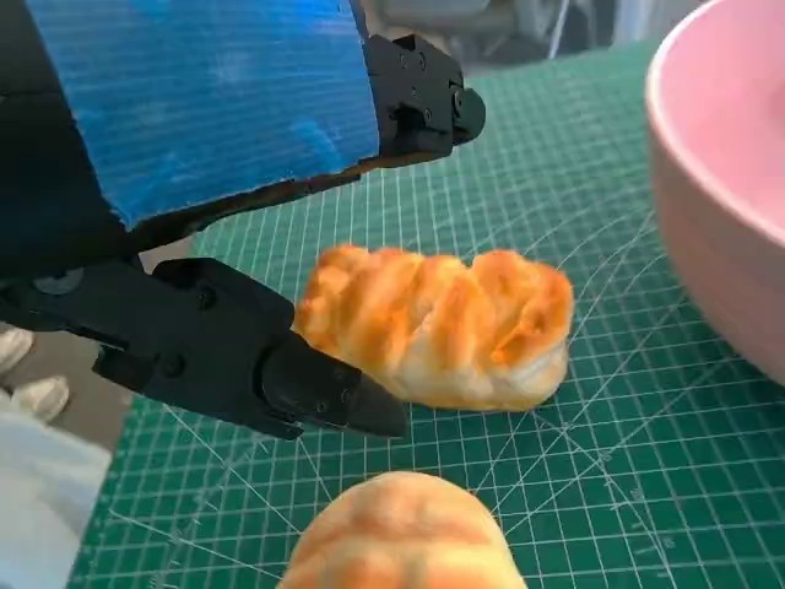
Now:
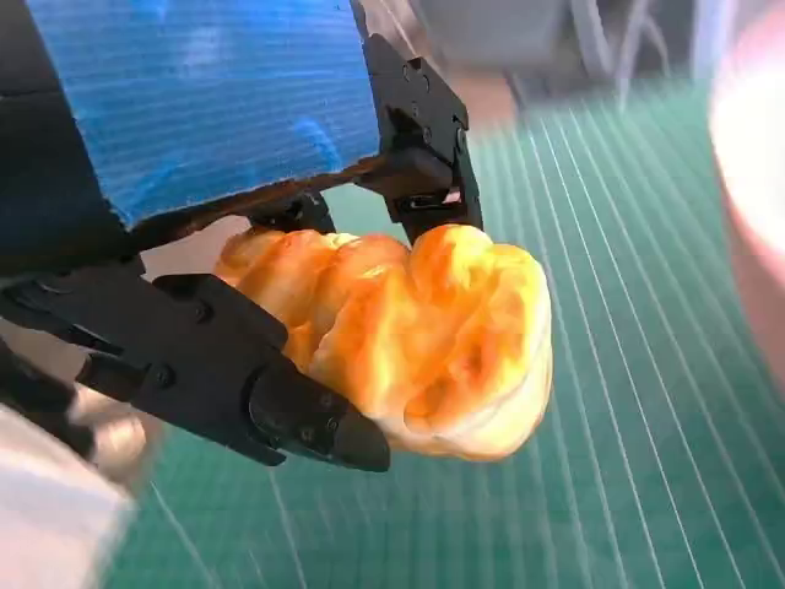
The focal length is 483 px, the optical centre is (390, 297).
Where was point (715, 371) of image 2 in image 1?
[637, 290]
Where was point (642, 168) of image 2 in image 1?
[575, 120]
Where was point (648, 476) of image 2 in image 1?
[586, 375]
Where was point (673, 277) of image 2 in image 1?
[603, 216]
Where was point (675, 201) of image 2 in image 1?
[603, 150]
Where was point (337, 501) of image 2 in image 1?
hidden
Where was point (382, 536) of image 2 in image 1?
hidden
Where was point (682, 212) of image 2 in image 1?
[609, 160]
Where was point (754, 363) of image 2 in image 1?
[666, 283]
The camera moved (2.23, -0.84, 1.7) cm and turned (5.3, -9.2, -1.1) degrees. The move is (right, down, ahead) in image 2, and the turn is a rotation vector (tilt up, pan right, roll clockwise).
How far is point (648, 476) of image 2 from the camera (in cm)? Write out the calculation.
Same point in image 1: (586, 375)
Lens distortion: small
Corrected for the turn = (586, 375) rotated by (-5.3, 9.2, 1.1) degrees = (687, 436)
Parallax in y = 436 - 476 = -40 px
Pixels from centre = 436 - 297 = 139 px
Depth = (focal length · move down - pixels from centre · move ahead) / parallax = (483 · (-0.84) - 139 · 1.7) / (-40) = (-405.72 - 236.3) / (-40) = -642.02 / (-40) = 16.1 cm
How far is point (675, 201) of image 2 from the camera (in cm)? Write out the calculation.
Same point in image 1: (603, 150)
Lens distortion: small
Corrected for the turn = (603, 150) rotated by (-5.3, 9.2, 1.1) degrees = (699, 192)
Parallax in x = 699 - 675 = 24 px
Pixels from centre = 699 - 390 = 309 px
Depth = (focal length · move right - pixels from centre · move ahead) / parallax = (483 · 2.23 - 309 · 1.7) / 24 = (1077.09 - 525.3) / 24 = 551.79 / 24 = 23.0 cm
